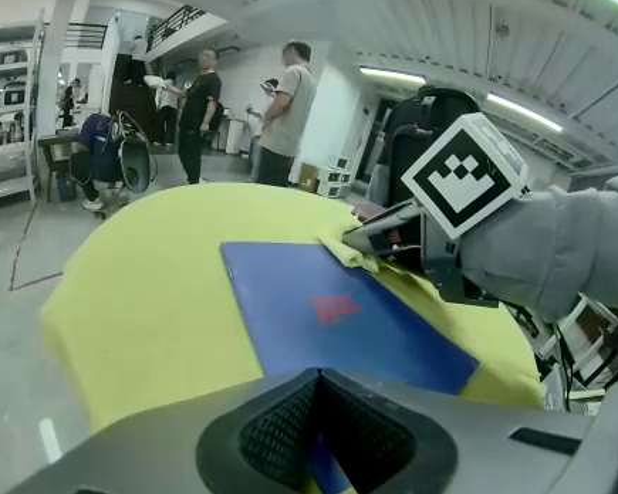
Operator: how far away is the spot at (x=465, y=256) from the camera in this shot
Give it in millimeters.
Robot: About 159 millimeters
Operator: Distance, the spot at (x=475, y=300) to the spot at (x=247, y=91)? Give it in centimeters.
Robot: About 551.4 centimeters
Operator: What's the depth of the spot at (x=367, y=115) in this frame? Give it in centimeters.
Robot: About 474.9 centimeters
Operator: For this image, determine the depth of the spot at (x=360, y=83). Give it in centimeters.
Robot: About 406.4 centimeters
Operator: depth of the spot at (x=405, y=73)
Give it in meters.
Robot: About 2.909 meters
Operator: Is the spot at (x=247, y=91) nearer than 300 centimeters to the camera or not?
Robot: No
